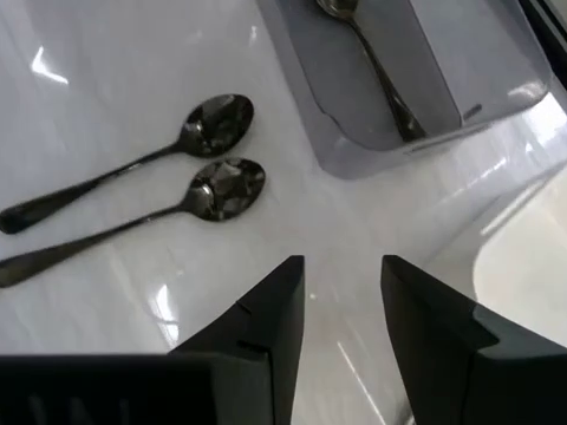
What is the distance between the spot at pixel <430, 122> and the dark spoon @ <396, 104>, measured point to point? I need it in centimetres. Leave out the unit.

2.9

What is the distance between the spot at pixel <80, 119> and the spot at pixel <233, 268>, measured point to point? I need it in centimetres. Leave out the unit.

14.2

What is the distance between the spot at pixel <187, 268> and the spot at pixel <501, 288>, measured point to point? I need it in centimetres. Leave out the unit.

21.8

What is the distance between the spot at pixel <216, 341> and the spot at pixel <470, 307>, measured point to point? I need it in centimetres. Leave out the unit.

4.8

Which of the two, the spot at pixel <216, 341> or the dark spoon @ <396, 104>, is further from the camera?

dark spoon @ <396, 104>

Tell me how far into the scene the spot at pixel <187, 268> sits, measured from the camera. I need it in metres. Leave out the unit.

0.251

